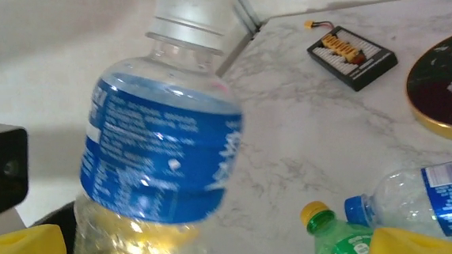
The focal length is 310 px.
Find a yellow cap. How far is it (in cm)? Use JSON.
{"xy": [314, 207], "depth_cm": 30.3}
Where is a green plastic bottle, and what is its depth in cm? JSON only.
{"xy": [343, 243], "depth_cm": 24.8}
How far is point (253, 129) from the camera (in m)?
0.510
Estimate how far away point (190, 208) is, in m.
0.123
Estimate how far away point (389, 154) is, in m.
0.340
